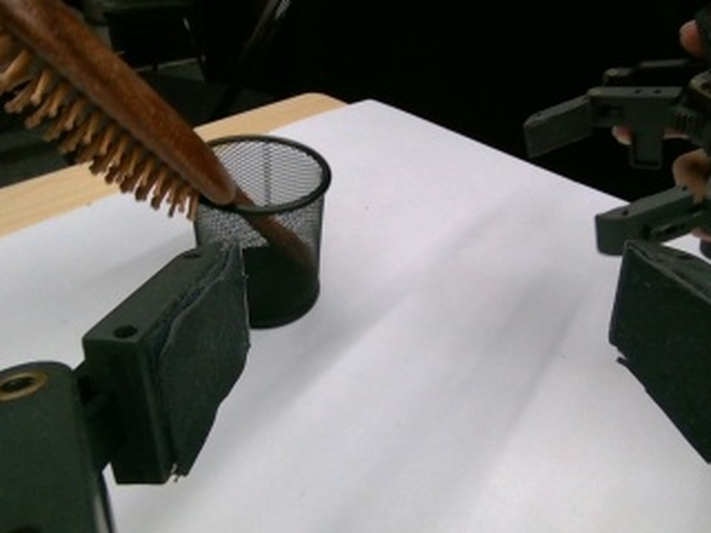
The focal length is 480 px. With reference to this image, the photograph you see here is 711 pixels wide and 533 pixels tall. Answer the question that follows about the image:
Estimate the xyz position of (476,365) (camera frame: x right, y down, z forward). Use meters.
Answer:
(0.083, 0.068, 0.323)

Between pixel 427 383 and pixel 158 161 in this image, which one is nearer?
pixel 158 161

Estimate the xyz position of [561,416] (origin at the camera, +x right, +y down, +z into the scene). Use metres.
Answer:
(0.132, 0.096, 0.297)

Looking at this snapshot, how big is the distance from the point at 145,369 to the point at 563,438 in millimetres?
280

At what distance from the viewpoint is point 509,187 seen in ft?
1.70

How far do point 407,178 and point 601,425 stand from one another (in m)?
0.31

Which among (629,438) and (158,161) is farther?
(629,438)

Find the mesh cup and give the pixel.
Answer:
(267, 236)

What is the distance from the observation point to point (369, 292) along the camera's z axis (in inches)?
14.54

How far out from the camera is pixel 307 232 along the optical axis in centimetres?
29.8

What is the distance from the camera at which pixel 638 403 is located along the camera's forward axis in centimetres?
30.9

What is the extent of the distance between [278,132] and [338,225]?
18.4cm

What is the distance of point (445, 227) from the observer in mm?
448

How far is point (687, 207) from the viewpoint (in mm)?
192

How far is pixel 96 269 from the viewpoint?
0.36 meters

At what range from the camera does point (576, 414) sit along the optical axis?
29.9 centimetres

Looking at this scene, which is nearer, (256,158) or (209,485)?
(209,485)

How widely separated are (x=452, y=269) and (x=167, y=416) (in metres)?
0.34
